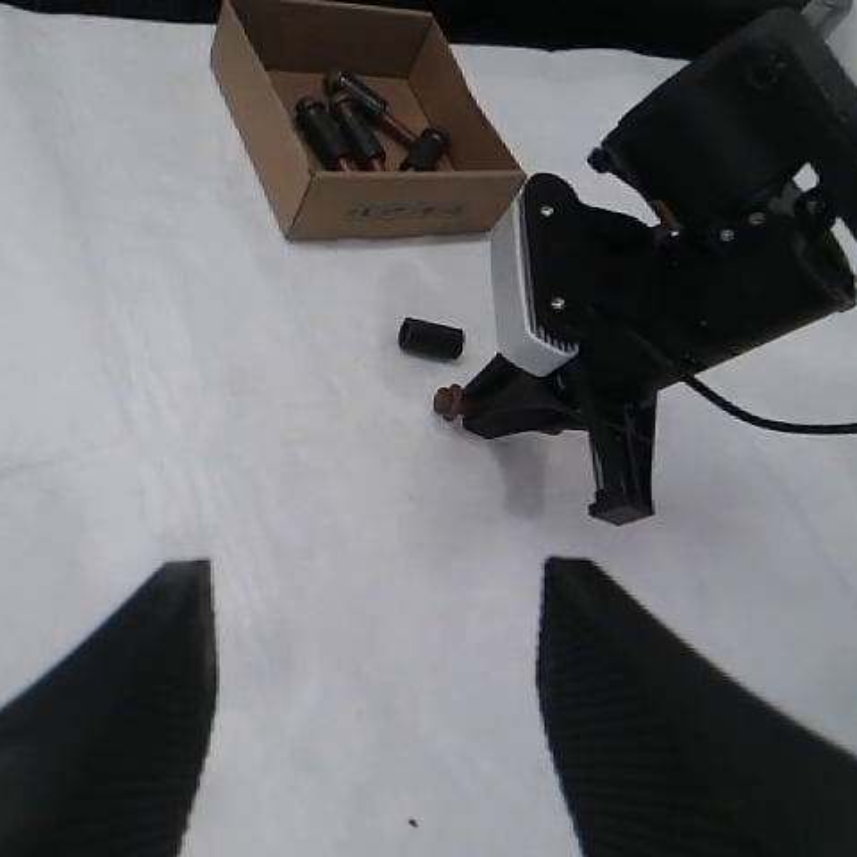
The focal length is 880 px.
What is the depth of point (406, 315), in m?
0.504
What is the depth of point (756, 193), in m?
0.292
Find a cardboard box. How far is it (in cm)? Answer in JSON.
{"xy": [277, 45], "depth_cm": 56.2}
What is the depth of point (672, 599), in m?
0.462
